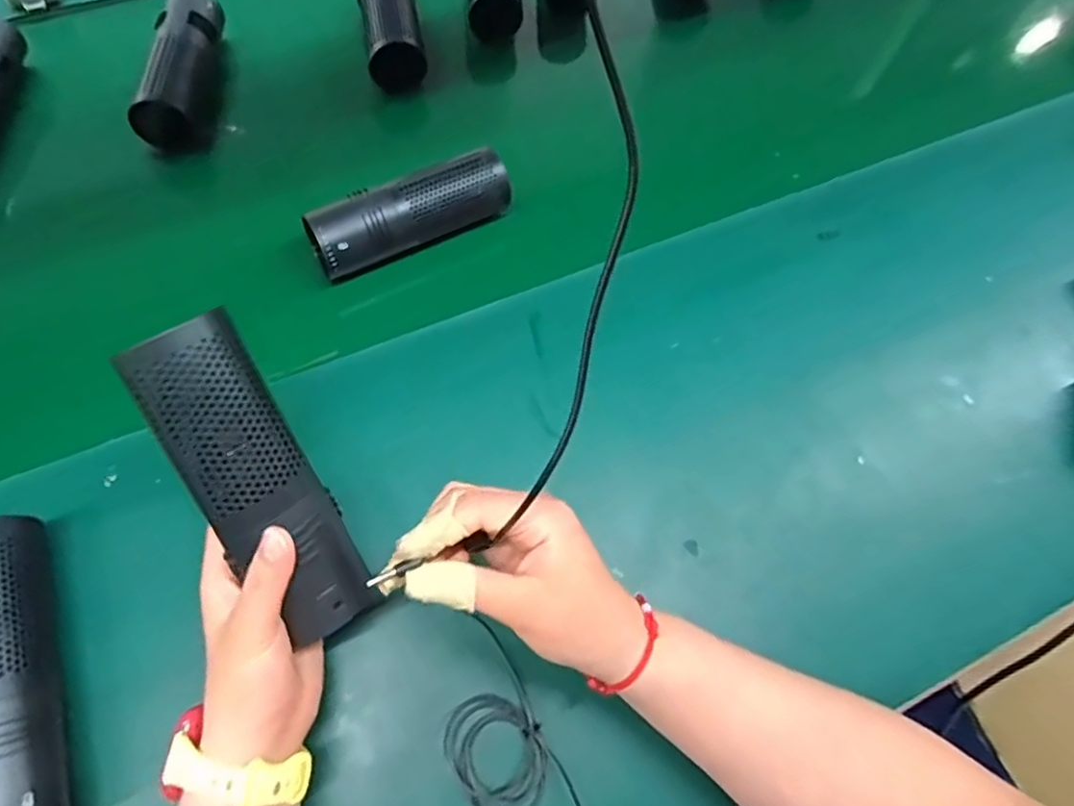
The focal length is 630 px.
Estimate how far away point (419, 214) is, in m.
0.48
